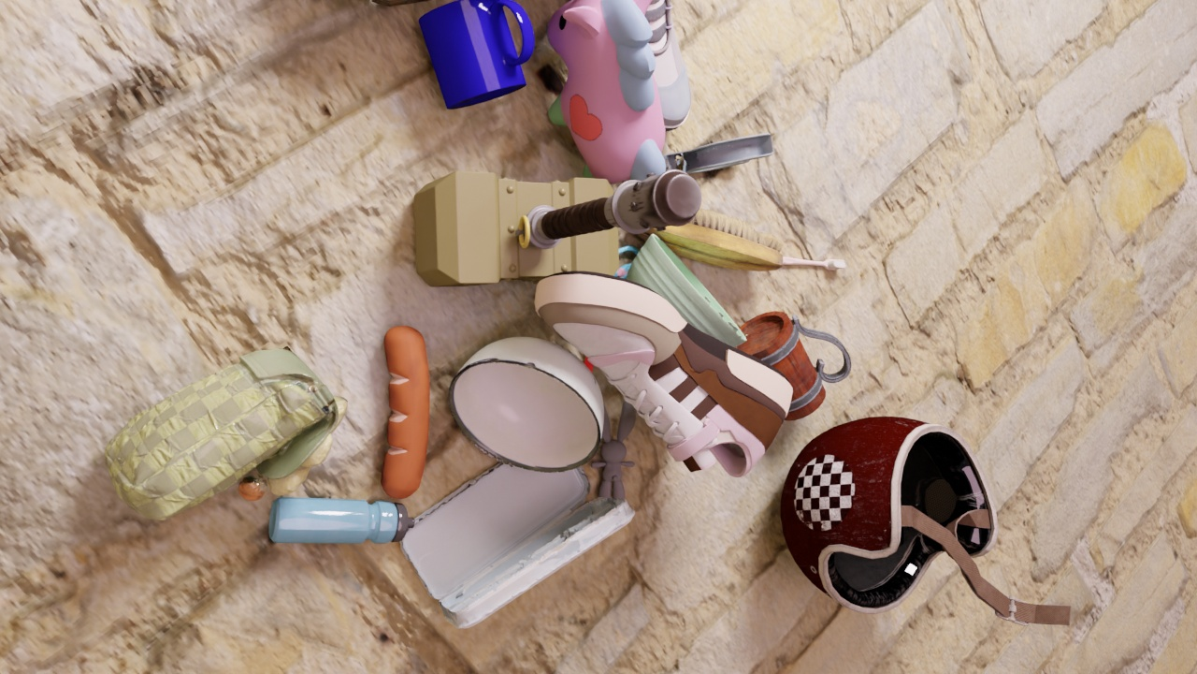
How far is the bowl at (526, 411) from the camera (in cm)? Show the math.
Edges: (449, 403), (603, 403)
Real size ≈ 15.0 cm
Size in pixels = 603 − 449 = 154 px
Focal length ≈ 860 px
Distance = focal length × real size ÷ size in pixels = 860 × 15.0 ÷ 154 = 83.8 cm
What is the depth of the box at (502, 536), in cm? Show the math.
Edges: (447, 618), (624, 499)
Real size ≈ 21.0 cm
Size in pixels = √((624 − 447)² + (618 − 499)²) = 213 px
Distance = focal length × real size ÷ size in pixels = 860 × 21.0 ÷ 213 = 84.8 cm
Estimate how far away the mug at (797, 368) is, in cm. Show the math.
Edges: (753, 317), (817, 409)
Real size ≈ 13.2 cm
Size in pixels = √((817 − 753)² + (409 − 317)²) = 112 px
Distance = focal length × real size ÷ size in pixels = 860 × 13.2 ÷ 112 = 101.4 cm
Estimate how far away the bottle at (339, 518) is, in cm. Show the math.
Edges: (269, 521), (410, 520)
Real size ≈ 13.1 cm
Size in pixels = √((410 − 269)² + (521 − 520)²) = 141 px
Distance = focal length × real size ÷ size in pixels = 860 × 13.1 ÷ 141 = 79.9 cm
